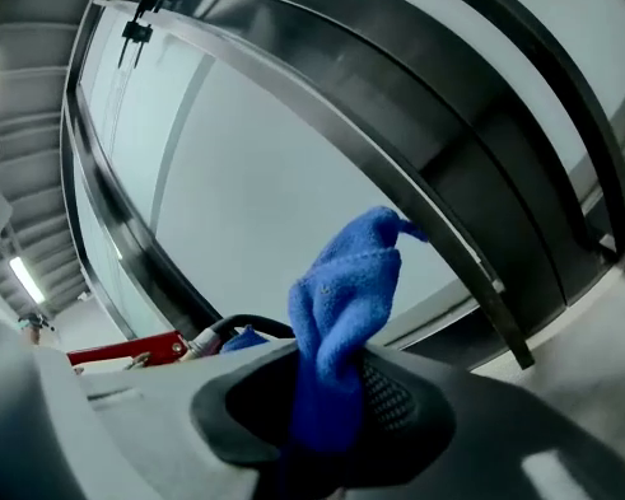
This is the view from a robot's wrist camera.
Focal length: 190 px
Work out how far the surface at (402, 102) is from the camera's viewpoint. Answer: ~196 mm.
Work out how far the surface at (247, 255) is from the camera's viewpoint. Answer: ~400 mm.
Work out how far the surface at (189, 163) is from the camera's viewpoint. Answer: ~375 mm.
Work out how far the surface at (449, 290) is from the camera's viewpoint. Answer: ~270 mm.
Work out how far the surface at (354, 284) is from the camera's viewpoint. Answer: ~94 mm.
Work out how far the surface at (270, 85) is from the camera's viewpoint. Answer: ~176 mm.
